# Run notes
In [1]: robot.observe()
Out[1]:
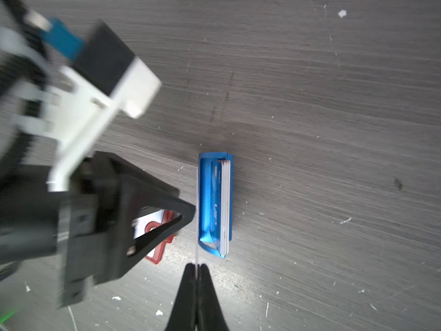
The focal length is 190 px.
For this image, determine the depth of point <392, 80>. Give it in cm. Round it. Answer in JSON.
{"value_cm": 21}
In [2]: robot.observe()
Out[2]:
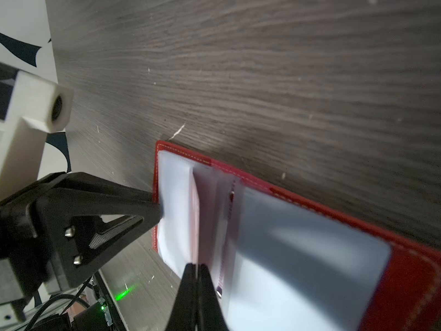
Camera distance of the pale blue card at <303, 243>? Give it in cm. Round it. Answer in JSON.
{"value_cm": 9}
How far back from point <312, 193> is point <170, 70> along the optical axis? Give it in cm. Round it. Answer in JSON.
{"value_cm": 4}
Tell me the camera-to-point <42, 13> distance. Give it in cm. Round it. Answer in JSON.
{"value_cm": 37}
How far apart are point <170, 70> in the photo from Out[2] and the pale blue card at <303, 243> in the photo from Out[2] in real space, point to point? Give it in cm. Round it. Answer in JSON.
{"value_cm": 13}
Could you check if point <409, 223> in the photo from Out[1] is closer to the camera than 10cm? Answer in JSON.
{"value": false}
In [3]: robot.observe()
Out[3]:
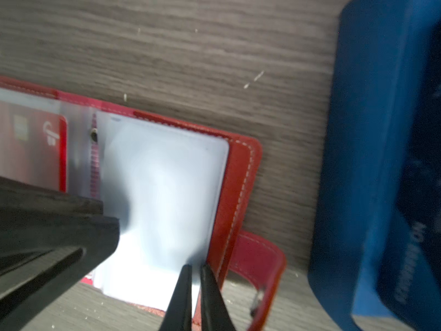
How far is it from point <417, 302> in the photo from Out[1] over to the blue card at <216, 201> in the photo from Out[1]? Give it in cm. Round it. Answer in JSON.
{"value_cm": 22}
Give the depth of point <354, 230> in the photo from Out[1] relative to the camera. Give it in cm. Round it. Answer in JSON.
{"value_cm": 22}
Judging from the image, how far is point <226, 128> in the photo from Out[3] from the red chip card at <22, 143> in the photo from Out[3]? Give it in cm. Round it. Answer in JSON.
{"value_cm": 11}
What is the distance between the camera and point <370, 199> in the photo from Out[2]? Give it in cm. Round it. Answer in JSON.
{"value_cm": 7}
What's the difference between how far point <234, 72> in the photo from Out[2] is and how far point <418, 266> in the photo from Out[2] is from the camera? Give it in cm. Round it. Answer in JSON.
{"value_cm": 3}
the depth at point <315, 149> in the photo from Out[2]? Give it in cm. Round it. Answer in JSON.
{"value_cm": 8}
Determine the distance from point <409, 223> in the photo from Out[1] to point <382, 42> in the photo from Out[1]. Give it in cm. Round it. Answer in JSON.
{"value_cm": 18}
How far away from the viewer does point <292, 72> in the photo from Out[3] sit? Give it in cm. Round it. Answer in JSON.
{"value_cm": 7}
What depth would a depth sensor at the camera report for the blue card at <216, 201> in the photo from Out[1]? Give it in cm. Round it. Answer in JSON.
{"value_cm": 21}
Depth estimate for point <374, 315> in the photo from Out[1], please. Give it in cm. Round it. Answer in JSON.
{"value_cm": 22}
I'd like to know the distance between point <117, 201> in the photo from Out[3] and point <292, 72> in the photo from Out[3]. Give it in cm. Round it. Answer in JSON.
{"value_cm": 9}
